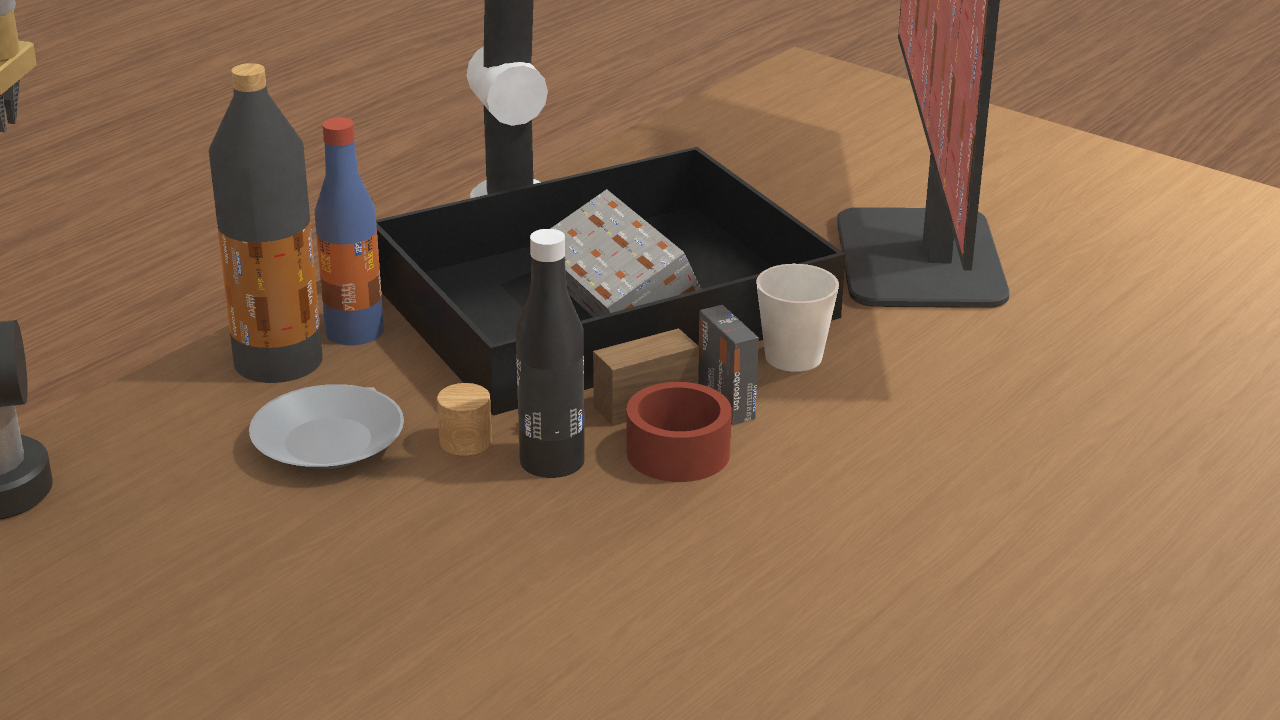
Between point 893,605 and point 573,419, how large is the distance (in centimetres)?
33.8

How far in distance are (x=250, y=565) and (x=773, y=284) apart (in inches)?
23.79

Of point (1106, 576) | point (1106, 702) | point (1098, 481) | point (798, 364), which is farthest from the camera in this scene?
point (798, 364)

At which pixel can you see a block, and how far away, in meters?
[641,370], 1.838 meters

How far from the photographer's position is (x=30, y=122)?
4192 millimetres

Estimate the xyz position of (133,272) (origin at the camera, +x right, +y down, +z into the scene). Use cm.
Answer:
(-93.6, -16.2, 360.9)

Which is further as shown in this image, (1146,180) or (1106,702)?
(1146,180)

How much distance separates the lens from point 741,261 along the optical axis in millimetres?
2136

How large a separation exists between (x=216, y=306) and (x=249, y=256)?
1.70m

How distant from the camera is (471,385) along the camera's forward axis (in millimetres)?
1819

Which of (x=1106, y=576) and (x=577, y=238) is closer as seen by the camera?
(x=1106, y=576)

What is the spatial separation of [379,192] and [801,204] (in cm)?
179.3

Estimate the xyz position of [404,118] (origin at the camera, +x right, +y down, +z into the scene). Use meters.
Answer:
(-0.509, -0.522, 4.220)

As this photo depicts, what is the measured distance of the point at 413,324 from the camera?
6.595 ft

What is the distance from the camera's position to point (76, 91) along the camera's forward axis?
4338 mm

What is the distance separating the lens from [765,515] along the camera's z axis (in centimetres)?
172.8

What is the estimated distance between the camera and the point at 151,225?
12.383 feet

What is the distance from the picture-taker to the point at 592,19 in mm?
4737
